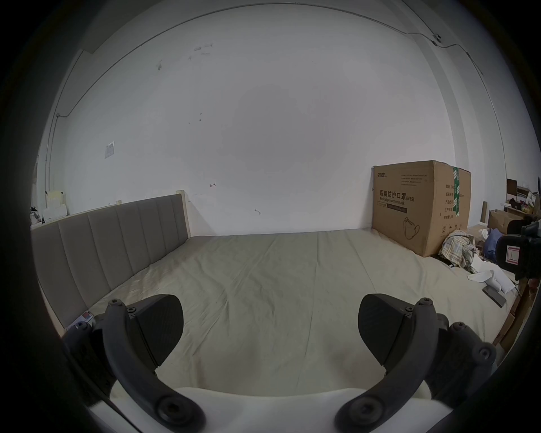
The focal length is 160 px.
Is pixel (376, 107) nearer the camera than pixel (319, 332), or is it the reverse? pixel (319, 332)
Is pixel (150, 139) nearer the camera than pixel (165, 204), or is it the reverse? pixel (165, 204)
Estimate the distance from the camera to pixel (275, 77). Give it in millimeters. 924 mm
Not the pixel distance, the real one: how far is pixel (376, 107) from pixel (150, 139), in millimeters? 1976 mm
Pixel (208, 139) — depth, in millimeters? 1067 mm
